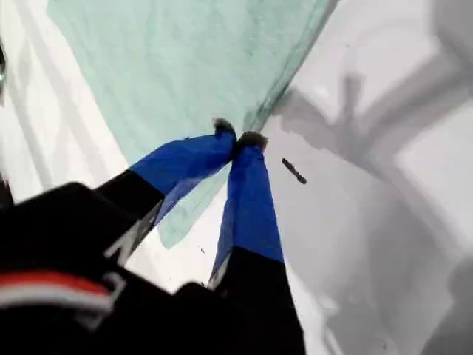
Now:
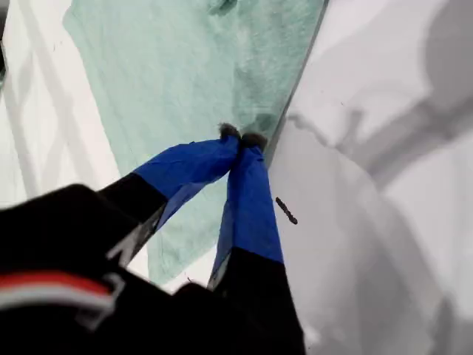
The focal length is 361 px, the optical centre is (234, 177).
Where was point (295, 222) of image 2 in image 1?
[304, 182]
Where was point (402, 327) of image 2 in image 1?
[425, 281]
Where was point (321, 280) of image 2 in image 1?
[335, 240]
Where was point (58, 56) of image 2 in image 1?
[51, 39]
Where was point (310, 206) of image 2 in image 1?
[316, 163]
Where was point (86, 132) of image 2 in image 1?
[86, 113]
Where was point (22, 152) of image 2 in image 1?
[31, 143]
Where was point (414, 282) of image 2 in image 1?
[435, 232]
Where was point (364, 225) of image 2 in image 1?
[377, 176]
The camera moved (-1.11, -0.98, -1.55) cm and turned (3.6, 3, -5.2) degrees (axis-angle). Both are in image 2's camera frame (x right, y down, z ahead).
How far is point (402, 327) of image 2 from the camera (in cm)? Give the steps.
In image 1: (425, 281)
Lens distortion: small
With the camera's turn undone = (425, 281) rotated by (-3.6, -3, 5.2) degrees = (394, 319)
Disparity in x = 394 - 402 = -8 px, too small to triangulate
Depth ~ 19.7 cm
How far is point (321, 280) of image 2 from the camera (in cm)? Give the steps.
In image 1: (335, 240)
Lens distortion: small
With the camera's turn undone = (335, 240) rotated by (-3.6, -3, 5.2) degrees = (309, 271)
Disparity in x = 309 - 321 = -12 px
Pixels from centre = 309 - 234 = 75 px
Depth = (focal length * move right - pixels from centre * move ahead) / disparity = (361 * (-1.11) - 75 * (-1.55)) / (-12) = (-400.71 - (-116.25)) / (-12) = -284.46 / (-12) = 23.7 cm
